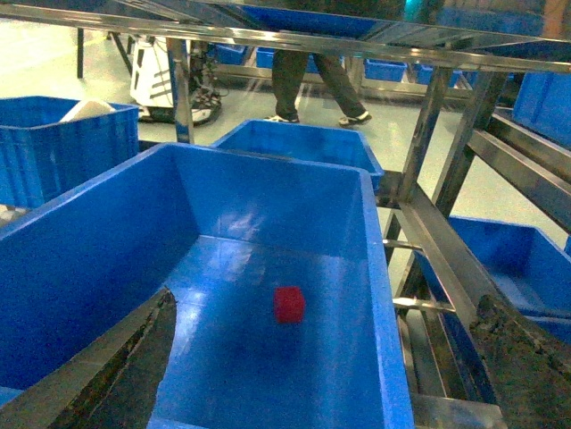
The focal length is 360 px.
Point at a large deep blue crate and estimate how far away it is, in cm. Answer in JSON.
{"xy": [284, 140], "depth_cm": 101.4}
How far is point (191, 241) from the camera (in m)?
0.658
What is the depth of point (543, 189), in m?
0.588
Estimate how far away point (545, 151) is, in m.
0.672
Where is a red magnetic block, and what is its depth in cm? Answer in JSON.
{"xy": [288, 299], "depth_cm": 48.7}
